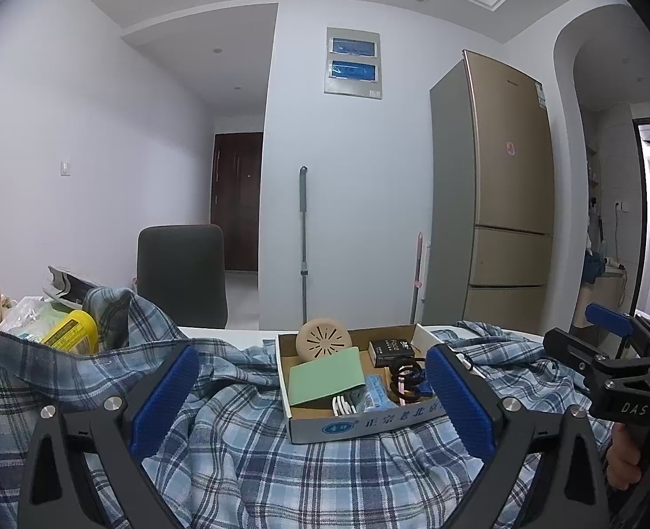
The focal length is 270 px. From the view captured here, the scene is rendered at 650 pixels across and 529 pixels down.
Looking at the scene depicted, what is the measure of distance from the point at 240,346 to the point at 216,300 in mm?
747

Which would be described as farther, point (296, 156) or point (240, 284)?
point (240, 284)

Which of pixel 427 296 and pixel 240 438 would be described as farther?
pixel 427 296

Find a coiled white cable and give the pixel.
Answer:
(343,404)

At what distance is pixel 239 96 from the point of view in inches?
116.41

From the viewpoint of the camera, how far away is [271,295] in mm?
1490

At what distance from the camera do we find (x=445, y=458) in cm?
20.2

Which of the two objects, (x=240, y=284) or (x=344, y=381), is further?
(x=240, y=284)

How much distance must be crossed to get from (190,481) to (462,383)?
0.21 metres

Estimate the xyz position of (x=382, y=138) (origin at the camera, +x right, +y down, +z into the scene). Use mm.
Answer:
(325, -696, 1376)

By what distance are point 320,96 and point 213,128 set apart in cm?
309.4

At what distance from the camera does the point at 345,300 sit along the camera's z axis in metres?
1.52

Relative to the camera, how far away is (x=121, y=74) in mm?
1299

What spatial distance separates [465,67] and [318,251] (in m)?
1.21

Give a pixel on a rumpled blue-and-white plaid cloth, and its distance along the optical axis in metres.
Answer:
(290, 477), 0.186 metres

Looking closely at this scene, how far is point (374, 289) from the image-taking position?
59.76 inches

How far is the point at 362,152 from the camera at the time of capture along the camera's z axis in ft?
4.55

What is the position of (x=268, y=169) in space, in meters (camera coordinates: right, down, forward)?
(-0.298, -0.507, 1.374)

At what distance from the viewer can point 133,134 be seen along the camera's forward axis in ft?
5.67
